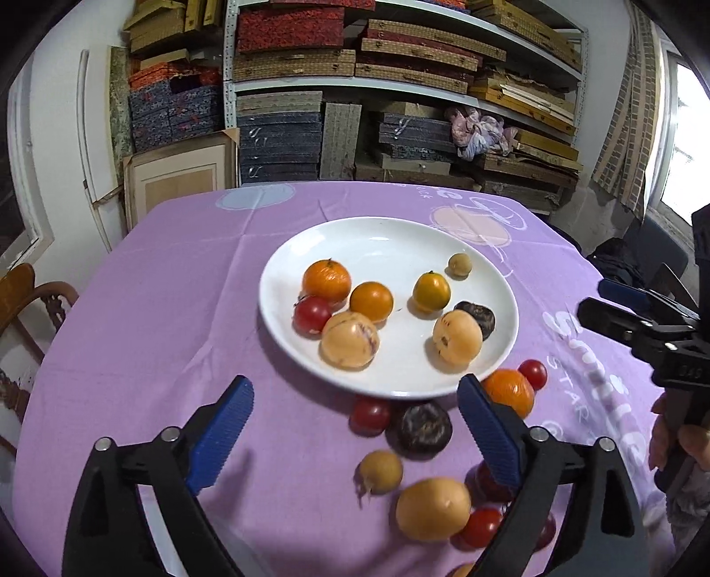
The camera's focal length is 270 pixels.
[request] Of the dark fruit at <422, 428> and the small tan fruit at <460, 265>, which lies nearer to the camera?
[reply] the dark fruit
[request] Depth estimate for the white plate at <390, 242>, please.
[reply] 350 millimeters
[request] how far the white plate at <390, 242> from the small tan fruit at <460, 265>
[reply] 97 millimeters
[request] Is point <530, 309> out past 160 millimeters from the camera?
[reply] yep
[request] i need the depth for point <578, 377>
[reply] 221 millimeters
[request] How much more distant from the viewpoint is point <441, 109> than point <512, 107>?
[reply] 201 millimeters
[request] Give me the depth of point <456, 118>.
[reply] 1057 millimeters
